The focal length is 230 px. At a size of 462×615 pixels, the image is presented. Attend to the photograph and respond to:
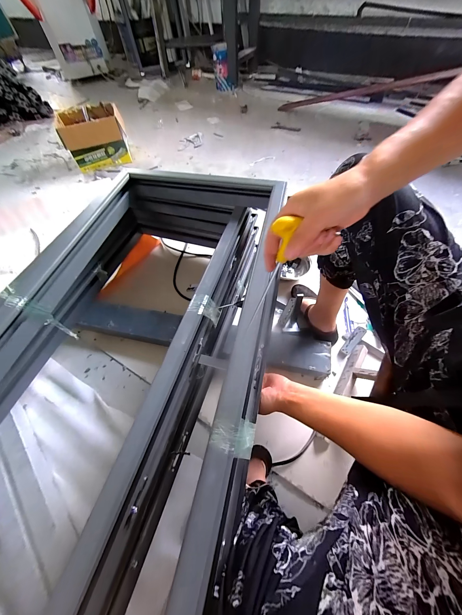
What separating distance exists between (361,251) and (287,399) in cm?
32.5

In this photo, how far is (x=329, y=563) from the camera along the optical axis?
21.4 cm

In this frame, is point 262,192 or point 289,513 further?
point 262,192

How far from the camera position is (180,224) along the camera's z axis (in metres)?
0.931

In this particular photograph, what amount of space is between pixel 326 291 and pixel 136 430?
60.0 cm

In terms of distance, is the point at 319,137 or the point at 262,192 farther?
the point at 319,137

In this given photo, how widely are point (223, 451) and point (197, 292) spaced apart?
0.347 m

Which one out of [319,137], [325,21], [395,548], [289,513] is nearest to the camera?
[395,548]

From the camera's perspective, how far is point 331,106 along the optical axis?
1.771m

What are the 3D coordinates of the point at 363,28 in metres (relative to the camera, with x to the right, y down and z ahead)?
(1.026, -2.157, 1.751)

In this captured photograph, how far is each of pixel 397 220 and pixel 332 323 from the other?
0.345m

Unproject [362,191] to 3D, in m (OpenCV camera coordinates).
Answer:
(0.137, -0.121, 0.236)

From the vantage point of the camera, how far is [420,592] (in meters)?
0.183

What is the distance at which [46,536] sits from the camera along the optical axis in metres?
0.486

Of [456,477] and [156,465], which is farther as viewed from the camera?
[156,465]

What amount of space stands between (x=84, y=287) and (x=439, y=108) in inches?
36.03

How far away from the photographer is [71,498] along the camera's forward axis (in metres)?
0.557

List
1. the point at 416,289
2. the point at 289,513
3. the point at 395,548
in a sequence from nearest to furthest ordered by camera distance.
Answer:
1. the point at 395,548
2. the point at 416,289
3. the point at 289,513

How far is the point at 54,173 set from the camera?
1.513 meters

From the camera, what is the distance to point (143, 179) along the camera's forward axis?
2.459ft

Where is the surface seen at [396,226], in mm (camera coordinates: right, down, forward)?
(300, -147, 411)

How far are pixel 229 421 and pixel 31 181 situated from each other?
1932mm

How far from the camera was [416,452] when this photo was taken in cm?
24.7
